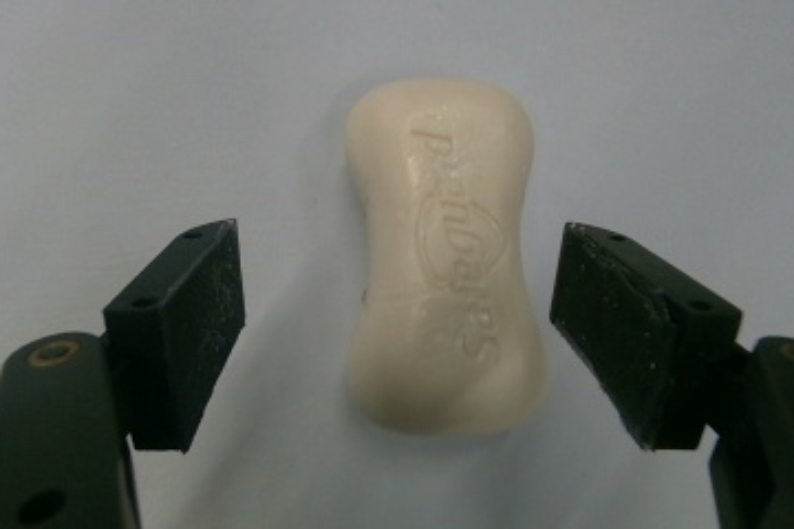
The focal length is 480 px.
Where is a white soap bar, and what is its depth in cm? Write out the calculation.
Pixel: (448, 364)
Endpoints: (443, 79), (449, 432)
Span in pixels = sqrt((449 - 443)^2 + (432 - 79)^2) = 353 px
Real span: about 9.0 cm
Distance from the camera = focal length * real span / span in pixels = 480 * 9.0 / 353 = 12.2 cm
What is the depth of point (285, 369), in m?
0.14
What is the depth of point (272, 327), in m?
0.14
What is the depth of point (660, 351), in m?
0.07
